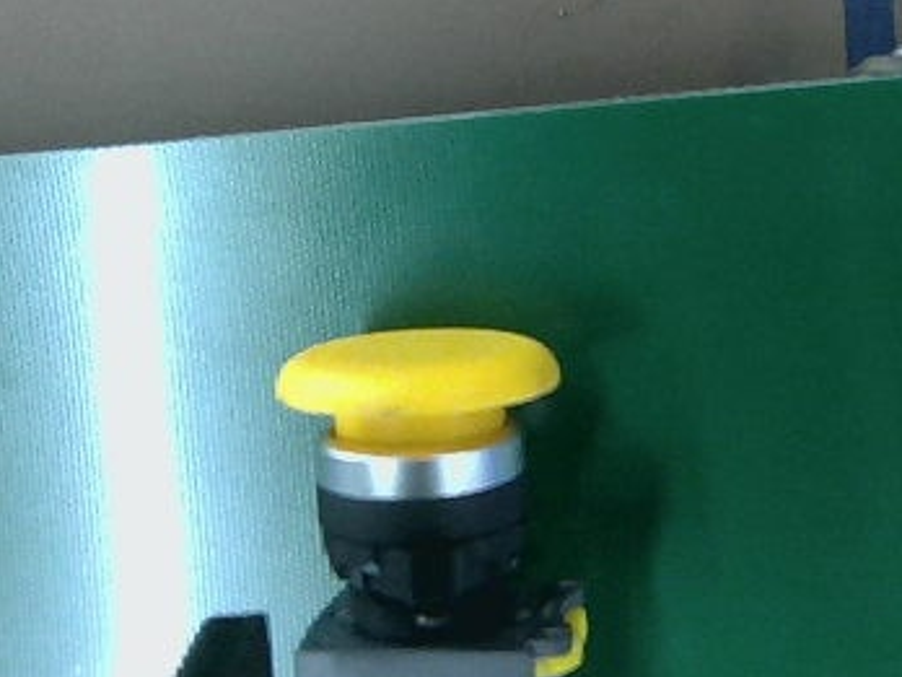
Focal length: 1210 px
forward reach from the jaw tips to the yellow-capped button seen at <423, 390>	1.3 centimeters
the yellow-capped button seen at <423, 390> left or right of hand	left
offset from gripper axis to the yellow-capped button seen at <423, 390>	2.8 centimeters left, 3.0 centimeters up
